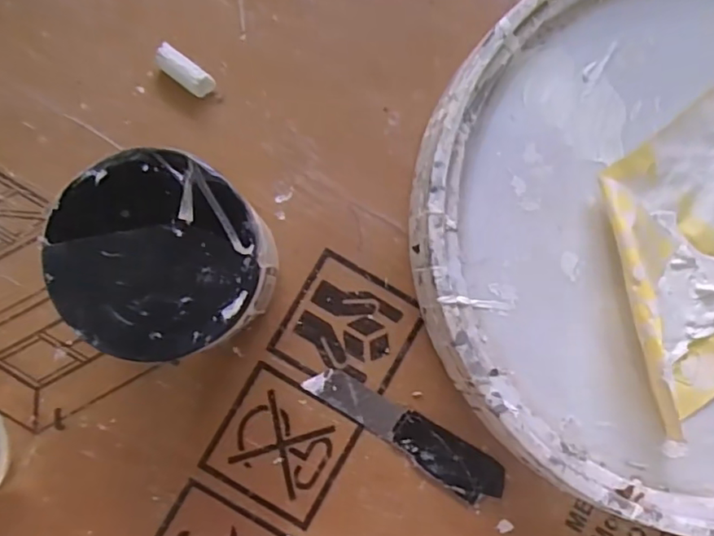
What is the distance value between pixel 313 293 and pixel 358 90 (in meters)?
0.111

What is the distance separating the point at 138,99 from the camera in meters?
0.290

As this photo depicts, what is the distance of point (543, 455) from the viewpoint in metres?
0.256

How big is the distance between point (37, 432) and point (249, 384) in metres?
0.107

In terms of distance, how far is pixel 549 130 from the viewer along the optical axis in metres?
0.279

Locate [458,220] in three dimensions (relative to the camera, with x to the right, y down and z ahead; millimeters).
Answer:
(50, -23, 274)

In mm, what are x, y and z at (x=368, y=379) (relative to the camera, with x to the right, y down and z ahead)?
(6, 58, 290)

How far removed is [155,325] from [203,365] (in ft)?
0.250

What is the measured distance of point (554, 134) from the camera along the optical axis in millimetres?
279

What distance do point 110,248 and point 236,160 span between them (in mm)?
94

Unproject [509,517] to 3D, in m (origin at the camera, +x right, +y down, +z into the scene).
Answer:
(0.078, 0.128, 0.287)

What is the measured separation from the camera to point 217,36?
294 mm

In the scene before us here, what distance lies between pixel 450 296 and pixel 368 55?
0.138 m

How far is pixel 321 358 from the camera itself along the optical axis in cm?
28.8

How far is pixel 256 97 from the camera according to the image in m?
0.295

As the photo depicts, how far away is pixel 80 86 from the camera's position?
0.955 ft

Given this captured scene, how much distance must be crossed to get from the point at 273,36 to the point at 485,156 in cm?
12.9

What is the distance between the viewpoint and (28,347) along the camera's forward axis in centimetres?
28.1
